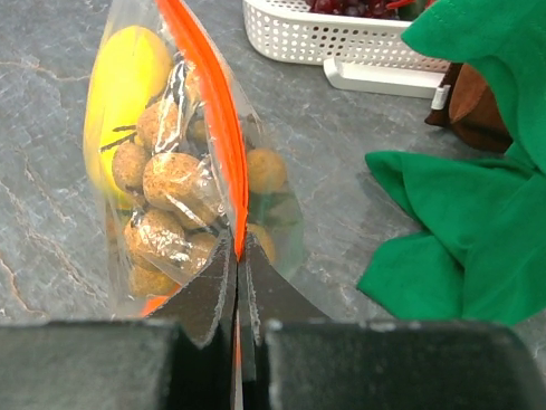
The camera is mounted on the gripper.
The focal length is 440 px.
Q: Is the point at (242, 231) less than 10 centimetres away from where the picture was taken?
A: No
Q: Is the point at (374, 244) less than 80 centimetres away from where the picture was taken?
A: Yes
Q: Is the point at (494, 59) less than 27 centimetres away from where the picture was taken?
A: Yes
